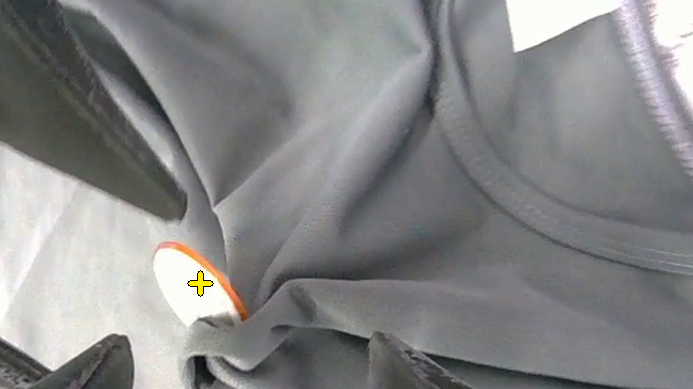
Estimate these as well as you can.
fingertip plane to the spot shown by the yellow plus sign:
3.7 cm
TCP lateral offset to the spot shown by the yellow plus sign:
1.5 cm left
